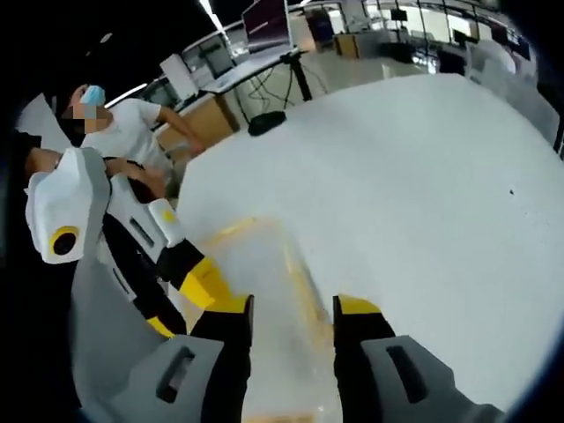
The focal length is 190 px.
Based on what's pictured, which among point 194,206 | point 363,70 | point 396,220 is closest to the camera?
point 396,220

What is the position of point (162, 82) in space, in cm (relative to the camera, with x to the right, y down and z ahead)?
(-280.6, -291.7, 260.2)

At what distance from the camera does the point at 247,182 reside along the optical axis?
319mm

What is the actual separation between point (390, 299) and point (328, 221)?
0.117 m

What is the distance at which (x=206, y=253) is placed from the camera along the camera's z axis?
10.19 inches

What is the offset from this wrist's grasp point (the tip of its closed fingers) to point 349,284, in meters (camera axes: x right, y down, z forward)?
(0.050, 0.016, 0.046)

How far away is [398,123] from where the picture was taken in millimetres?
285

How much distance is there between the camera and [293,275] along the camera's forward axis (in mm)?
199

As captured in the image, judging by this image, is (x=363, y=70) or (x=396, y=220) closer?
(x=396, y=220)

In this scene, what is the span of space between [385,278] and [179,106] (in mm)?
2336

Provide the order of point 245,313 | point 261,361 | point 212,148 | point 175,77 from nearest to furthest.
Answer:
point 245,313 < point 261,361 < point 212,148 < point 175,77

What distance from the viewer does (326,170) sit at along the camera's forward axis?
273 millimetres

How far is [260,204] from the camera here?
27.8cm

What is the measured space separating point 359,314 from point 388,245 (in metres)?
0.124

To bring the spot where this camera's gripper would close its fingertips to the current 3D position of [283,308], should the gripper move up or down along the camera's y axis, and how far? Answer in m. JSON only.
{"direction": "down", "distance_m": 0.045}

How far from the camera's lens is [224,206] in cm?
30.5

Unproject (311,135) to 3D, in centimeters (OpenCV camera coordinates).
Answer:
(4.3, -15.5, 34.1)

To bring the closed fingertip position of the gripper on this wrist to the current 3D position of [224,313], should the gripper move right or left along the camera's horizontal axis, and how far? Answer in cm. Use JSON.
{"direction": "left", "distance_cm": 4.1}

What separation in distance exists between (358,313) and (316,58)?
5264mm

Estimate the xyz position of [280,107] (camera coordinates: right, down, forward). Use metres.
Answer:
(-0.044, -0.521, 0.809)

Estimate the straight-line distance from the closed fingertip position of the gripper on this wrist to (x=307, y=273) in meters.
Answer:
0.069

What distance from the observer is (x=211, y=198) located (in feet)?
1.085

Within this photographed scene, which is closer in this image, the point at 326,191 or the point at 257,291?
the point at 257,291

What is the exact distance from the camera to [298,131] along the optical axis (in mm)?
364

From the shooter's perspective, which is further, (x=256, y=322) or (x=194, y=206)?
(x=194, y=206)

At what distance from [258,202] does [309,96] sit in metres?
0.594
